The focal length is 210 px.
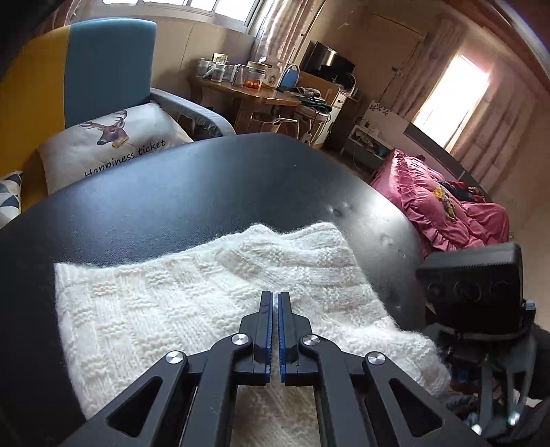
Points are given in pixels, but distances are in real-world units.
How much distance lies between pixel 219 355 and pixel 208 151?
15.53 inches

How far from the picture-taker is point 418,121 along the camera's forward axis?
182.9cm

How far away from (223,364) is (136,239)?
20.3 cm

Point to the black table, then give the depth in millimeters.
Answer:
(206,186), 307 millimeters

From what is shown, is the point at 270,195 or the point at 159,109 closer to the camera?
the point at 270,195

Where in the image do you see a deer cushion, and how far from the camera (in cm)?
(110, 141), 42.0 cm

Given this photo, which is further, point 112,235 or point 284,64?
point 284,64

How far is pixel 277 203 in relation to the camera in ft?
1.11

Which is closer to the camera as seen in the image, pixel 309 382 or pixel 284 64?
pixel 309 382

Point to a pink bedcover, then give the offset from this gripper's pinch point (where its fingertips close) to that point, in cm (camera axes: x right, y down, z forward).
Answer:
(440, 212), offset (77.7, -17.0, 63.4)

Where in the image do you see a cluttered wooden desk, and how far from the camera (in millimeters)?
(258,93), 897 millimeters

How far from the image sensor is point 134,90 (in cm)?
52.3

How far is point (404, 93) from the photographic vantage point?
1.76 meters

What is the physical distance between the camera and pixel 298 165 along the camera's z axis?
0.47 meters

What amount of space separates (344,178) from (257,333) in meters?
0.51

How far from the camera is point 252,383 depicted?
67mm

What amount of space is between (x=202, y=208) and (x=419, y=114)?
2.81 m

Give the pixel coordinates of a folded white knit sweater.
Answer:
[213,303]

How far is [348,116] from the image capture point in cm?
215.6

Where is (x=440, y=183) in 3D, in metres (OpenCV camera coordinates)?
(1.387, -0.483, 1.326)

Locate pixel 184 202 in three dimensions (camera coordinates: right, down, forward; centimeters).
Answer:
(-12.4, -5.4, 26.9)

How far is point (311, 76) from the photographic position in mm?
1549
